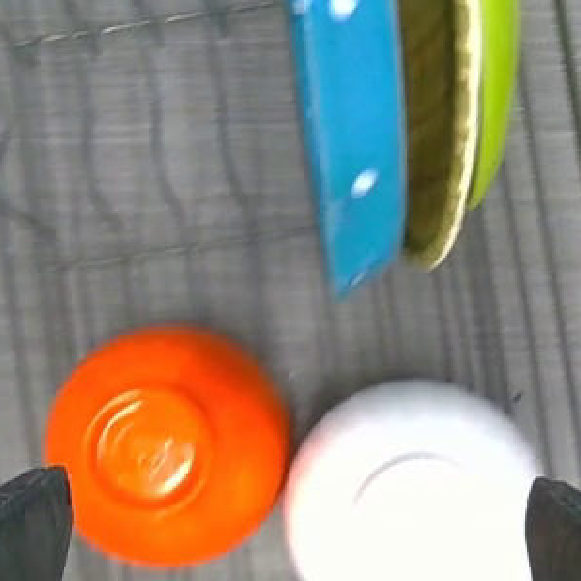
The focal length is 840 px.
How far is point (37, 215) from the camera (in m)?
0.417
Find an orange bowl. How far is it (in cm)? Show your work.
Position in the image: (169, 434)
Endpoints: (124, 335), (218, 556)
Size in pixels = sqrt((218 - 124)**2 + (556 - 335)**2) = 240 px
True size ~ 10.2 cm
Distance from the camera = focal length * true size / size in pixels = 840 * 10.2 / 240 = 35.7 cm
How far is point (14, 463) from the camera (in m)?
0.416
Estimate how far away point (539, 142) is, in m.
0.408
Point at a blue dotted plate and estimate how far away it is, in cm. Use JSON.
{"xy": [347, 134], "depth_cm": 24.0}
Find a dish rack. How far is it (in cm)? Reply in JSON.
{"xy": [90, 173], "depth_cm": 41.6}
